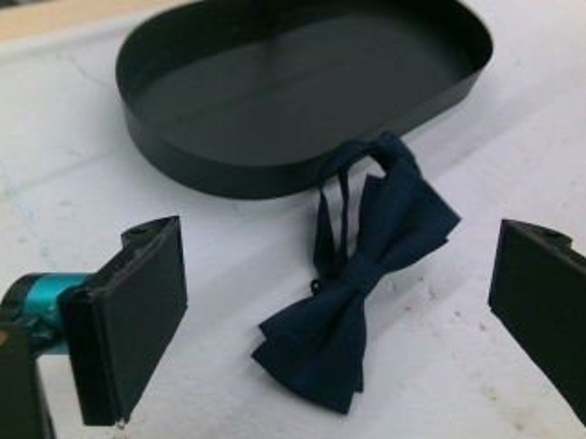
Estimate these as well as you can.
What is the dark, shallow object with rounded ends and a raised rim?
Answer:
It is a tray.
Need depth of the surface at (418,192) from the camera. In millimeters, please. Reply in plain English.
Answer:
The depth is 200 mm.
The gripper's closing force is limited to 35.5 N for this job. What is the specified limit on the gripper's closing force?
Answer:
35.5 N
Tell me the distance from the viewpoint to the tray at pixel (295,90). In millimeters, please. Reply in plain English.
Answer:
The camera is 285 mm from the tray at pixel (295,90).
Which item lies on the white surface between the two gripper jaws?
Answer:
A dark navy bow tie lies on the white surface between the jaws.
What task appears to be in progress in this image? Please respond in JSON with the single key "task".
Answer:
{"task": "picking up a bow tie with a gripper, possibly to place it in the tray"}
